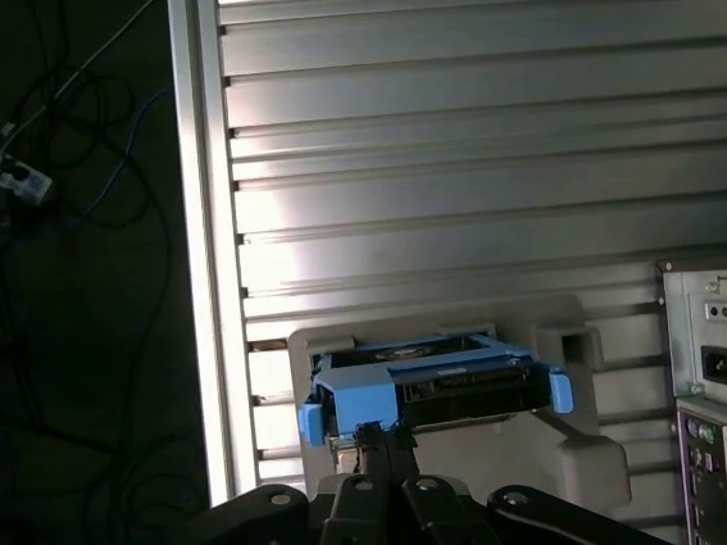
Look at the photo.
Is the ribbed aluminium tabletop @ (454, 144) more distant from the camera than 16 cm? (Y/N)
Y
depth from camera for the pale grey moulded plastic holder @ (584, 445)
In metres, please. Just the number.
0.236
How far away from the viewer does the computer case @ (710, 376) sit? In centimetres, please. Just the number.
35.0
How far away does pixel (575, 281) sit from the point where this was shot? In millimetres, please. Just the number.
381
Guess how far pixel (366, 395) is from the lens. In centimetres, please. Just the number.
21.5
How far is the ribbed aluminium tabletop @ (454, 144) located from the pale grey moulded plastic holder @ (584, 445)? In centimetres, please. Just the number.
22.9
